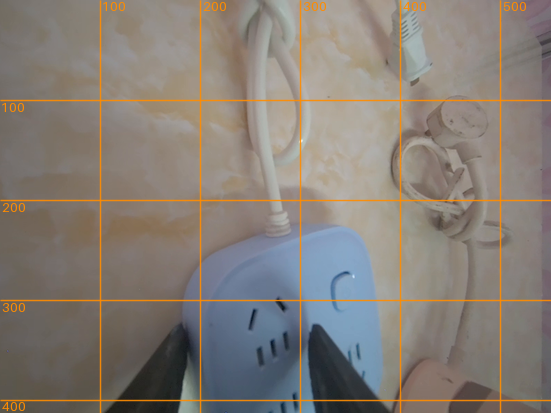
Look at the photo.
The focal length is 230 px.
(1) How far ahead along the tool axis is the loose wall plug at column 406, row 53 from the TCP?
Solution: Something like 13.7 cm.
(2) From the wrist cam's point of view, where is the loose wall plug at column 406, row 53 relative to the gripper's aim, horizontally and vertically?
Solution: 11.8 cm to the right and 10.5 cm up, then it's aligned.
